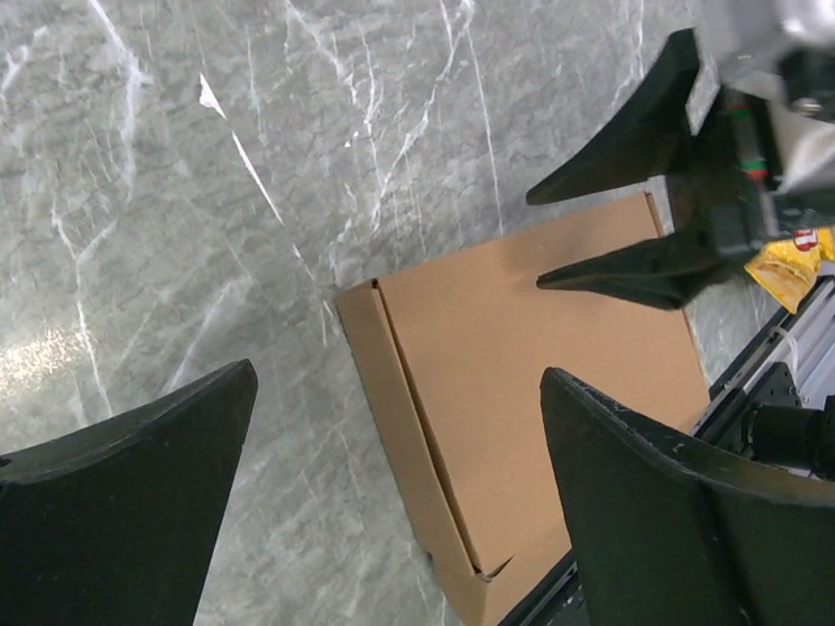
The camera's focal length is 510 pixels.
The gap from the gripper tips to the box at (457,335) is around 0.155 m.
